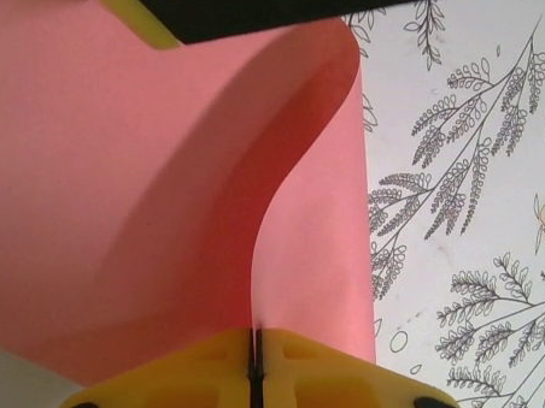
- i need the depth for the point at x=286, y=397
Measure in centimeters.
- ~6.7 cm
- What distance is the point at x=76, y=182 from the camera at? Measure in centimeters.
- ~9.1 cm
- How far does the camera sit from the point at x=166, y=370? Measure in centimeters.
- ~7.4 cm
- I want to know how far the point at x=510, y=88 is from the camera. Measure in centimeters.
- ~14.1 cm
